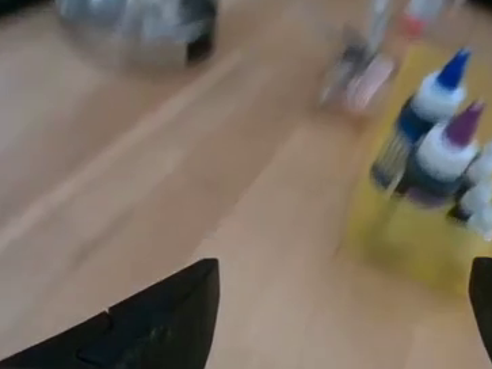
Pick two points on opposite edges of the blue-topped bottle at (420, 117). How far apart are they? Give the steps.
True size ≈ 8.7 cm
Edges: (371, 174), (466, 66)
Size in pixels = √((466 − 371)² + (174 − 66)²) = 144 px
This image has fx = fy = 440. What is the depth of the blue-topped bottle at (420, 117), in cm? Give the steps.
Depth = focal length × true size / size in pixels = 440 × 8.7 / 144 = 26.6 cm
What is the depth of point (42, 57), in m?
0.319
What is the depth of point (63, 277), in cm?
22.4
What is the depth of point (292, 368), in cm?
23.3
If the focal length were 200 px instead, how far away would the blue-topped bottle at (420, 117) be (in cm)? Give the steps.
Depth = focal length × true size / size in pixels = 200 × 8.7 / 144 = 12.1 cm
